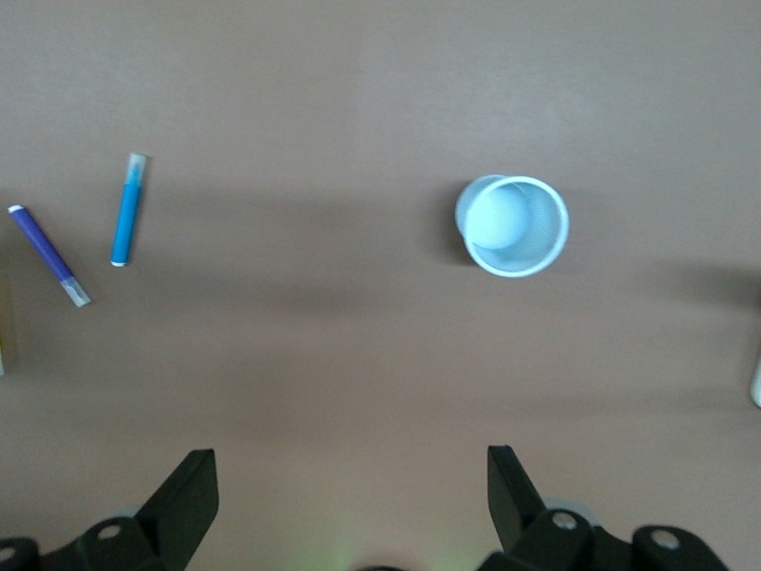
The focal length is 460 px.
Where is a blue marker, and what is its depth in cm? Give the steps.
Location: (125, 225)
Edges: (117, 266), (139, 155)
Apparent size = sqrt((139 - 117)^2 + (266 - 155)^2) = 113 px
Actual size ≈ 12.9 cm
Depth = focal length * actual size / apparent size = 460 * 12.9 / 113 = 52.5 cm
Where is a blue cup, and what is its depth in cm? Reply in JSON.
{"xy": [511, 219], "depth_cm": 49.2}
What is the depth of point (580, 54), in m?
0.448
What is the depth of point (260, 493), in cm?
62.0
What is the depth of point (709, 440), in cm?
55.5
